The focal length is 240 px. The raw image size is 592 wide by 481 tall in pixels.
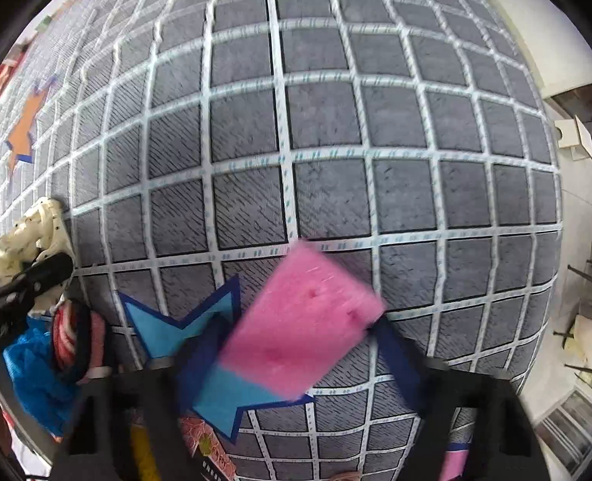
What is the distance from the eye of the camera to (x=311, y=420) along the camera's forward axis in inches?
5.28

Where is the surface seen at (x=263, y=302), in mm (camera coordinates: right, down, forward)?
(-15, 29, 107)

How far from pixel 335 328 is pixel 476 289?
10.0 centimetres

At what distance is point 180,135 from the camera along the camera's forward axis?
0.373 ft

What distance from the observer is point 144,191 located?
0.387ft

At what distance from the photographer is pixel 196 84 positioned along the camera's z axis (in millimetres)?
109

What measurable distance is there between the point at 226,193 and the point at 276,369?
0.312ft

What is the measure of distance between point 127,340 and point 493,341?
0.28 m

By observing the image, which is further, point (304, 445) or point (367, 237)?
point (304, 445)

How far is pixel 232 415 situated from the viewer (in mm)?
134

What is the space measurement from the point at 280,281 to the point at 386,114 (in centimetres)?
10.4

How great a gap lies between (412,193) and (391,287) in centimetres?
5.2

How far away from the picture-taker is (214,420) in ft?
0.44

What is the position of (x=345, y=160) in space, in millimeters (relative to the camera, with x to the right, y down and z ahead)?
(25, -41, 113)

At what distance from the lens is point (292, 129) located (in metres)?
0.11

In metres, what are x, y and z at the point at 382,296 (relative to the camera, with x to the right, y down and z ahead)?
(0.047, 0.030, 0.121)

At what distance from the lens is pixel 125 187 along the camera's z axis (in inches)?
4.64

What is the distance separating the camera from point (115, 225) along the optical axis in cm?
12.1

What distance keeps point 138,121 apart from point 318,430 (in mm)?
250

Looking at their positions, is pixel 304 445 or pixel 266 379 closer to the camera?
pixel 266 379
